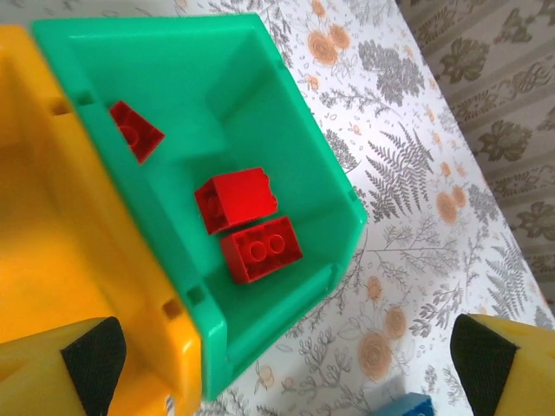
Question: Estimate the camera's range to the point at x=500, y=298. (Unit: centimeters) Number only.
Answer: 42.7

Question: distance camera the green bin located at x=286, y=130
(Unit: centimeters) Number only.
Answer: 20.7

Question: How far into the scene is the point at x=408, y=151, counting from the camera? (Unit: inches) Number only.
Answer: 15.6

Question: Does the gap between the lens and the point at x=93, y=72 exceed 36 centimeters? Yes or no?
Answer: no

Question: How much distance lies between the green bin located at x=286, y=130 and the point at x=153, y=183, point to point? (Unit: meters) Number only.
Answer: 0.091

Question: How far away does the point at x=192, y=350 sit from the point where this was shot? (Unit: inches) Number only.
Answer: 5.2

